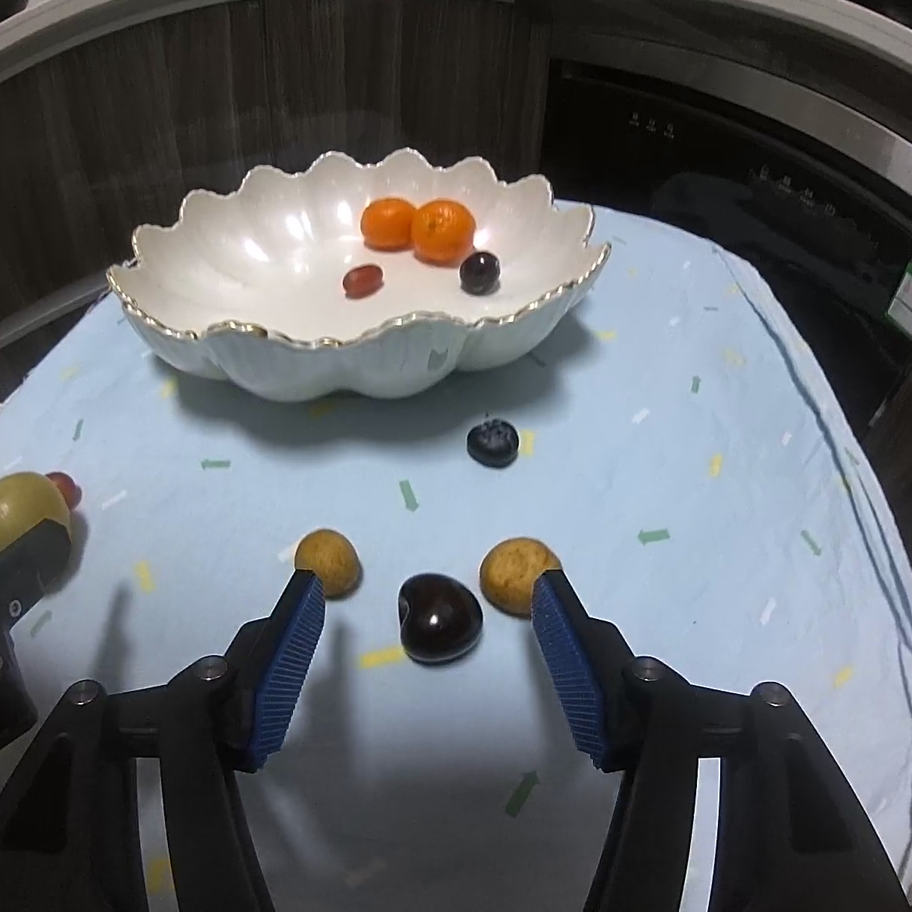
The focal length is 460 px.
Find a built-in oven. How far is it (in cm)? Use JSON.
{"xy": [758, 162], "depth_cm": 31.8}
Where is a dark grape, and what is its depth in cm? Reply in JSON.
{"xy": [479, 271], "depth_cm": 27.3}
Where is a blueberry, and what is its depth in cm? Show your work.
Location: (491, 444)
Edges: (466, 443), (520, 443)
Size in the image = 520 − 466 = 54 px
True size ≈ 2.3 cm
Distance = focal length × true size ÷ size in the image = 460 × 2.3 ÷ 54 = 19.6 cm
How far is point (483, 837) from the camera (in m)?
0.100
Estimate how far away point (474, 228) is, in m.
0.294
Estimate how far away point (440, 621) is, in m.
0.131
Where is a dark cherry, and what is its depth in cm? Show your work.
Location: (439, 618)
Edges: (399, 622), (483, 616)
Size in the image = √((483 − 399)² + (622 − 616)²) = 84 px
True size ≈ 2.6 cm
Distance = focal length × true size ÷ size in the image = 460 × 2.6 ÷ 84 = 14.2 cm
